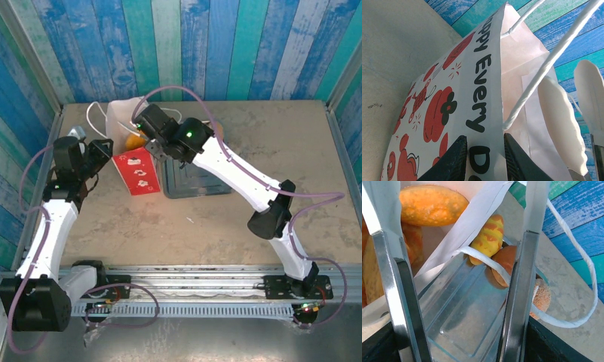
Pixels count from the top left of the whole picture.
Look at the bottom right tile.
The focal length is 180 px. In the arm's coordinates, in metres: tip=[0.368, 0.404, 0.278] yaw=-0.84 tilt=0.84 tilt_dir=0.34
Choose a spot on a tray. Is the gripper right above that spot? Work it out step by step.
Tray: at (460, 324)
Spot straight below the gripper: (406, 317)
Error right in the picture ≈ 0.106 m
Error up in the picture ≈ -0.013 m
Picture right, in the arm's axes = (cos(yaw), sin(yaw)) = (cos(-0.84), sin(-0.84)) = (0.667, -0.745)
Picture up, in the arm's axes = (-sin(yaw), cos(yaw)) = (0.745, 0.667)
Move = error right × picture right + error up × picture up = 0.106 × (0.667, -0.745) + (-0.013) × (0.745, 0.667) = (0.061, -0.088) m
Goal = tip + move = (0.368, 0.404) + (0.061, -0.088) = (0.429, 0.316) m
Distance to move = √(0.061² + (-0.088)²) = 0.107 m
Lined up (within 0.02 m)? 0.107 ≥ 0.02, so no
